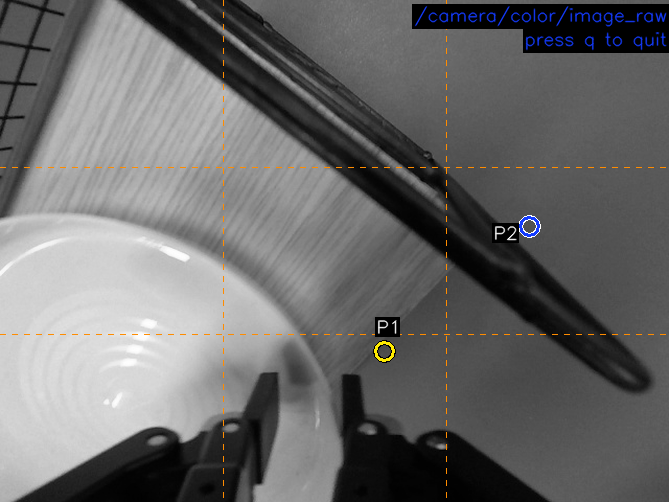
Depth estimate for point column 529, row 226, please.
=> 29.8 cm
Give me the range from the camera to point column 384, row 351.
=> 34.6 cm
